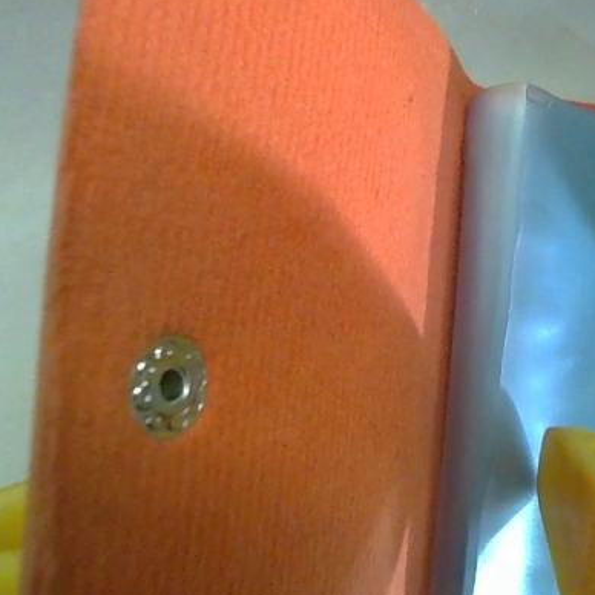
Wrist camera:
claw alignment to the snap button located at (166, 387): 0.7 inches left and 1.5 inches up
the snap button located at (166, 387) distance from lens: 2.0 inches
